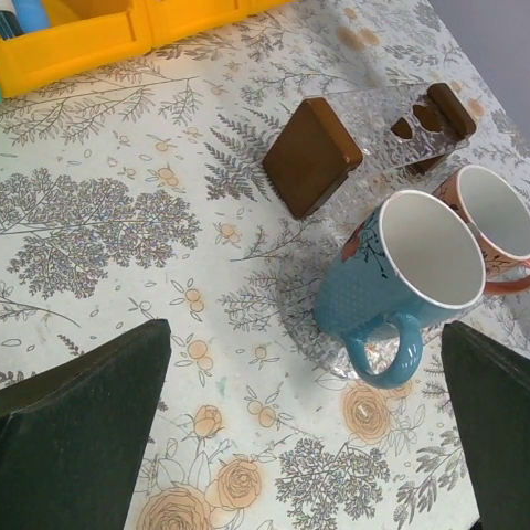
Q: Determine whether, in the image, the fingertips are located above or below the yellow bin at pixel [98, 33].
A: below
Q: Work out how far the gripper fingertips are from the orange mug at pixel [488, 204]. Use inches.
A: 10.6 inches
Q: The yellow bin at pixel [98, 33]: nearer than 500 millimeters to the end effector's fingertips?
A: yes
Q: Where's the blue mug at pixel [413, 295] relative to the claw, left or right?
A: right
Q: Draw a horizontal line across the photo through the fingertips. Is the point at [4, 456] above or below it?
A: below
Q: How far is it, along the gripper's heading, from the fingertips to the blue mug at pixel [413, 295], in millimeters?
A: 75 millimeters
